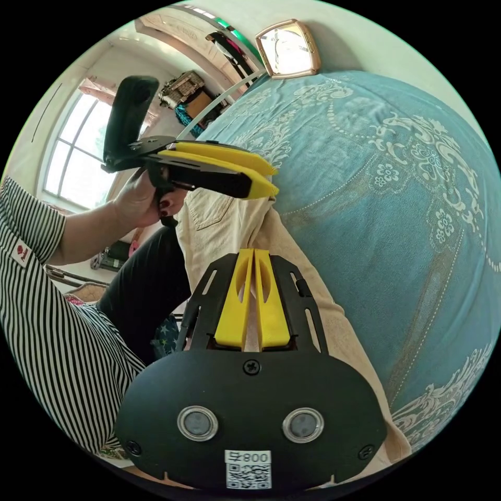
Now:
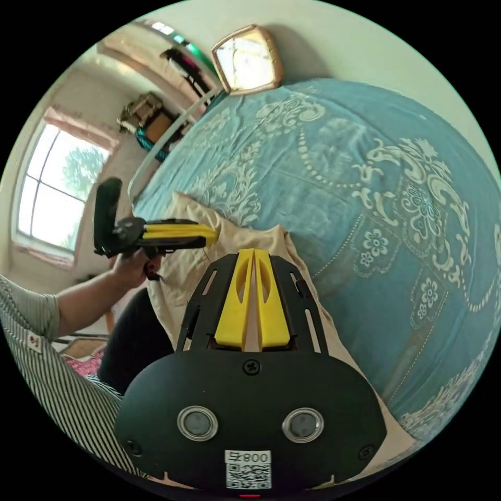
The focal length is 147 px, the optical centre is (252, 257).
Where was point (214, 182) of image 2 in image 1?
[252, 137]
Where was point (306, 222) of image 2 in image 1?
[328, 156]
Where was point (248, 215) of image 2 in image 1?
[279, 155]
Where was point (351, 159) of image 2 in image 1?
[369, 122]
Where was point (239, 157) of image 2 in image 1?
[277, 120]
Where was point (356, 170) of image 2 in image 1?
[372, 128]
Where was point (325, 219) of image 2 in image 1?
[344, 156]
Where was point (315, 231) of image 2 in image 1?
[336, 163]
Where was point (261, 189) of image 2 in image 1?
[293, 139]
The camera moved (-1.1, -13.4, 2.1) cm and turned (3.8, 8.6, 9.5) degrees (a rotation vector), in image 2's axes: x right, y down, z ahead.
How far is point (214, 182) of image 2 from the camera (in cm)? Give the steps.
Match in image 1: (252, 137)
Lens distortion: too large to triangulate
Estimated depth ≈ 36.6 cm
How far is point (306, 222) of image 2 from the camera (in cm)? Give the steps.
Match in image 1: (328, 156)
Lens distortion: too large to triangulate
Estimated depth ≈ 22.6 cm
